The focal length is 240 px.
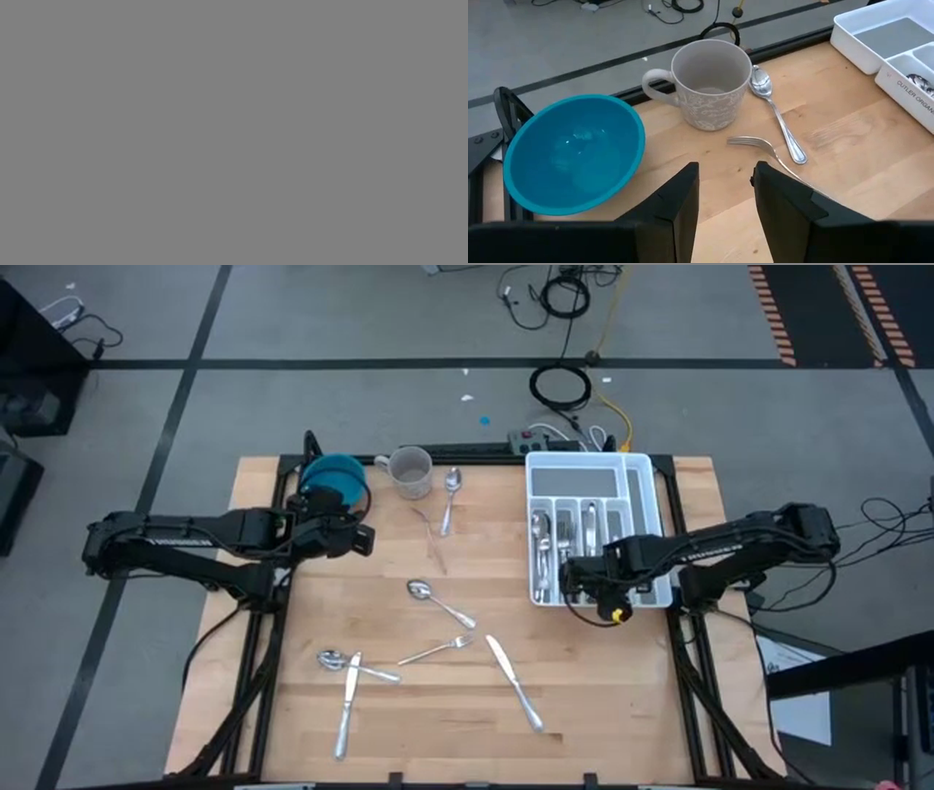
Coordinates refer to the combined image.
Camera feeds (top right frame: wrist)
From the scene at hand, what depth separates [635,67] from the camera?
1.632 metres

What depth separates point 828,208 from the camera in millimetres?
64

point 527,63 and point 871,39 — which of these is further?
point 527,63

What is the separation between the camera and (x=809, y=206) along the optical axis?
6.5 centimetres

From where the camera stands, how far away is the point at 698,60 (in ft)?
1.113

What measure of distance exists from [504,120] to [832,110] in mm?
481

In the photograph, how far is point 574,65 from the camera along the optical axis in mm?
1640

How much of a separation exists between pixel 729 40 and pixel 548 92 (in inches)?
49.42

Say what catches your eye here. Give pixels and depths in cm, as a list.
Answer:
- round blue bowl [570,153]: 31.2 cm

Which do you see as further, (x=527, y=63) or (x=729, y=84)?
(x=527, y=63)

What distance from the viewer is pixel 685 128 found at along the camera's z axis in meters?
0.359

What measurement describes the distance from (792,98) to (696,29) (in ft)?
5.456

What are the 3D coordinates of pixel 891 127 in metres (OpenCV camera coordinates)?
(0.294, -0.010, 0.364)

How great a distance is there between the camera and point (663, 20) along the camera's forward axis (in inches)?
75.47

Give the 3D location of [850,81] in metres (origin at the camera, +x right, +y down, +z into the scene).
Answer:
(0.261, -0.093, 0.413)

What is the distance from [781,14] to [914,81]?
189.1cm

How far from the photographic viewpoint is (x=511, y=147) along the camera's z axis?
0.862ft

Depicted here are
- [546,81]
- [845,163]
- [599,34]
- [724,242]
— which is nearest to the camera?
[724,242]
